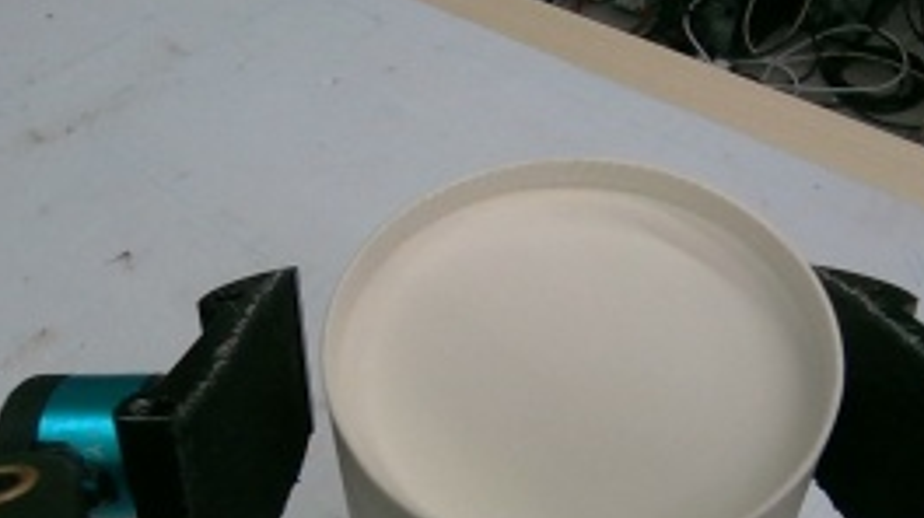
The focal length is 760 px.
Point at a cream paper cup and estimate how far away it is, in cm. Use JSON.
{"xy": [582, 344], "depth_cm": 9.1}
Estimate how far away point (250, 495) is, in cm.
8.6
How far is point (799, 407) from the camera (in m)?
0.09
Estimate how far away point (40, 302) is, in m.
0.33
